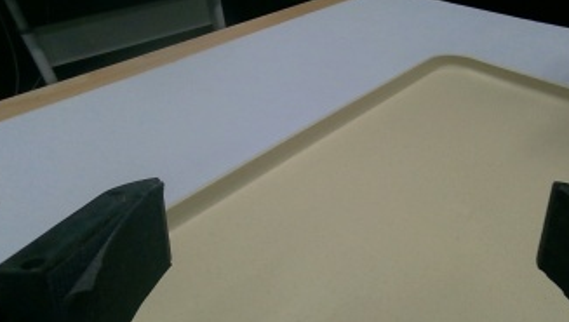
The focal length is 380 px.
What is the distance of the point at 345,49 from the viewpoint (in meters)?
0.44

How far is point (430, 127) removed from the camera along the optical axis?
299 mm

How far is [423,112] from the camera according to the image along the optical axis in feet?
1.04

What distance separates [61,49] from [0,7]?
0.20m

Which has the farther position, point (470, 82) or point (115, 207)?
point (470, 82)

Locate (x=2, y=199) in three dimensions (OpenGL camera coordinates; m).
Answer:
(-0.191, -0.026, -0.271)

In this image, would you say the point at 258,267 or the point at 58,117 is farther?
the point at 58,117

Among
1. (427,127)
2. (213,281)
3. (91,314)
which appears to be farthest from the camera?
(427,127)

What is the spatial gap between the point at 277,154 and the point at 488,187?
0.478ft

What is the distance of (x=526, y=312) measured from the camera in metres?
0.17

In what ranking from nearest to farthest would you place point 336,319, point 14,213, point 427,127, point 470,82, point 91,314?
point 91,314, point 336,319, point 14,213, point 427,127, point 470,82

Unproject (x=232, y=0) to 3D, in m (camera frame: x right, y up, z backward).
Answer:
(-0.228, 0.711, -1.728)

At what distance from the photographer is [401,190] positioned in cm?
24.5

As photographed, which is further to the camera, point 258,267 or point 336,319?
point 258,267

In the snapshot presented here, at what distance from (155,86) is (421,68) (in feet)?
0.86

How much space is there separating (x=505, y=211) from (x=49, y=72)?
63.82 inches

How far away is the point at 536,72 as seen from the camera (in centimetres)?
36.8

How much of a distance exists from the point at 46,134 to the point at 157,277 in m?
0.30

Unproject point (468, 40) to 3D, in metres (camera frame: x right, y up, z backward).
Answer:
(0.223, 0.145, -0.442)

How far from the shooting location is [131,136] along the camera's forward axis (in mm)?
320

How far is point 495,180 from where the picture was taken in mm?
247

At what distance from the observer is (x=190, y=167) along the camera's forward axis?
0.926ft

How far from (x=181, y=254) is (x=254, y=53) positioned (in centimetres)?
28.7
